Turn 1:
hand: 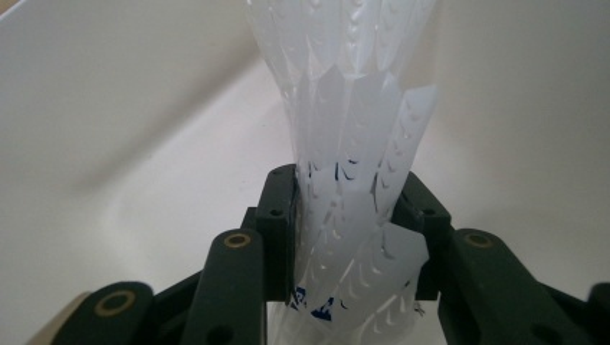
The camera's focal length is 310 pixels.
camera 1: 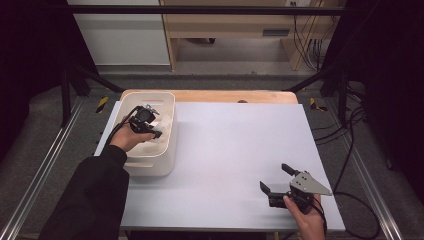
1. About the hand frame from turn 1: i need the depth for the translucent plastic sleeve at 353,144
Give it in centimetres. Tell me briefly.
Along the camera's viewing axis, the translucent plastic sleeve at 353,144 is 7.9 cm out.
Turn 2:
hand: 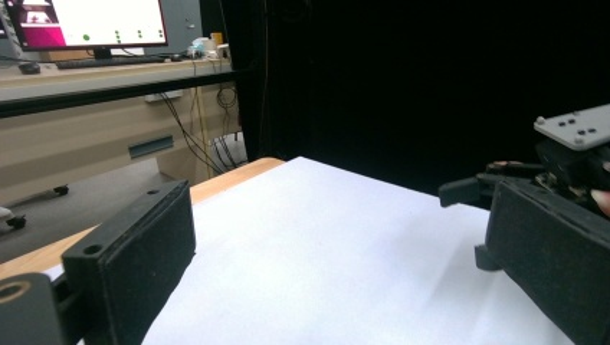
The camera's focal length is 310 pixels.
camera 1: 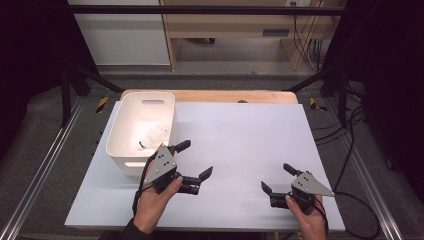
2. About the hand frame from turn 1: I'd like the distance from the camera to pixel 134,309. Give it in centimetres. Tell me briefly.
Pixel 134,309 appears at a camera distance of 5.5 cm.
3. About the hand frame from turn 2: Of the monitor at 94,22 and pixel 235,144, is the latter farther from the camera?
Yes
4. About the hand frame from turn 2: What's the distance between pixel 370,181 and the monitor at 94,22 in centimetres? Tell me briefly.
The actual distance between pixel 370,181 and the monitor at 94,22 is close to 155.9 cm.
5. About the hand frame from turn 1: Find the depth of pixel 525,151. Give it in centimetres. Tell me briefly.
Pixel 525,151 has a depth from the camera of 15.8 cm.
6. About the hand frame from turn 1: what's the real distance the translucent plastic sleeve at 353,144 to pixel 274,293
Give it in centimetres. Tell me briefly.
distance from the translucent plastic sleeve at 353,144 to pixel 274,293 is roughly 4.3 cm
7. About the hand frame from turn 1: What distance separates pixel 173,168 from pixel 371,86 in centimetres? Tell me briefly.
Measured point to point, pixel 173,168 and pixel 371,86 are 12.9 cm apart.
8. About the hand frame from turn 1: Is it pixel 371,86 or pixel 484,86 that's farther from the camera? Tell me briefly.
Seen from the camera, of pixel 371,86 and pixel 484,86 the further one is pixel 484,86.
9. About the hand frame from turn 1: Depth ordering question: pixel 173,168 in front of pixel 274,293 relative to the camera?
No
